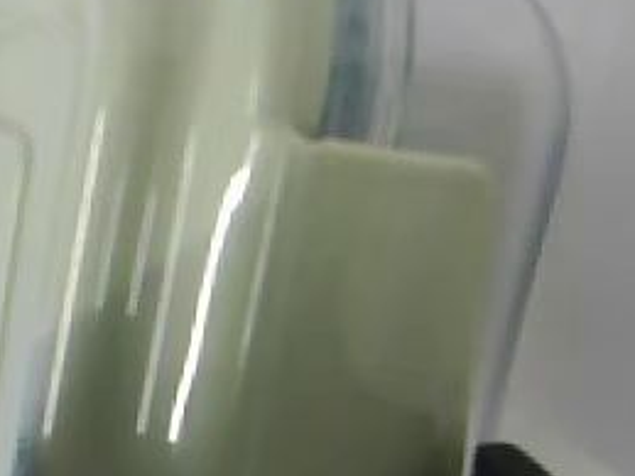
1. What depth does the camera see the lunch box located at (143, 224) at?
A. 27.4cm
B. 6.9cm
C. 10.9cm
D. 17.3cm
C. 10.9cm
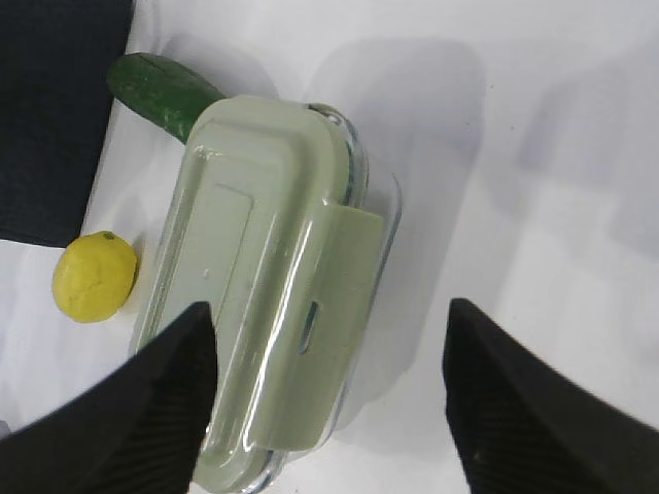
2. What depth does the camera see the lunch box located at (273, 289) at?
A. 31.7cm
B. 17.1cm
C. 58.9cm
B. 17.1cm
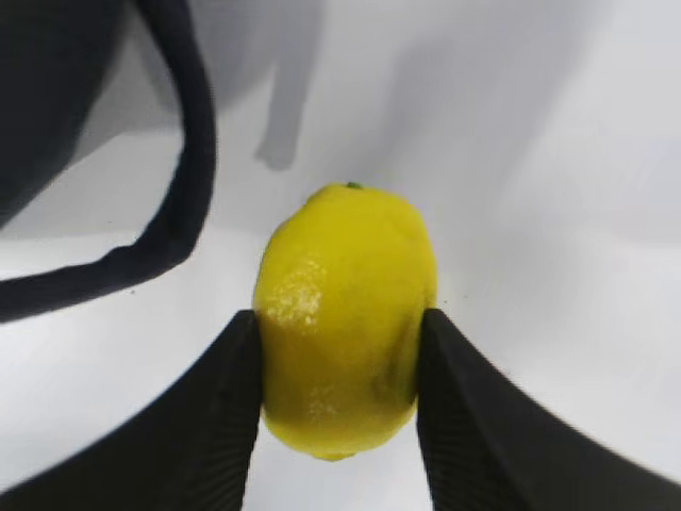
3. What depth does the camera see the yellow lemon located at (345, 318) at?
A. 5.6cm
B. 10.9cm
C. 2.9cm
B. 10.9cm
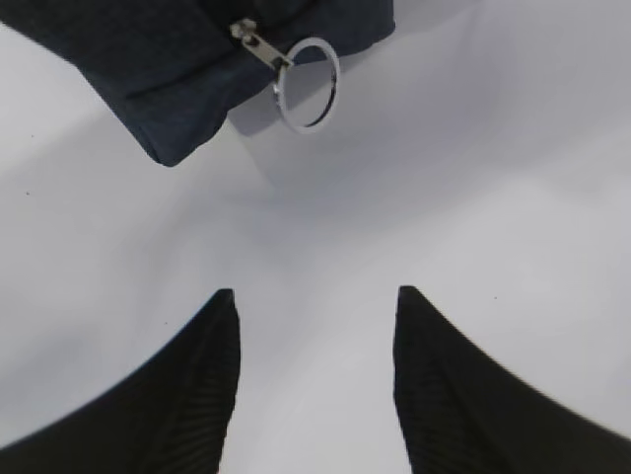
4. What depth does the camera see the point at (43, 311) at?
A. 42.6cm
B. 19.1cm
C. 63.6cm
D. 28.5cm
D. 28.5cm
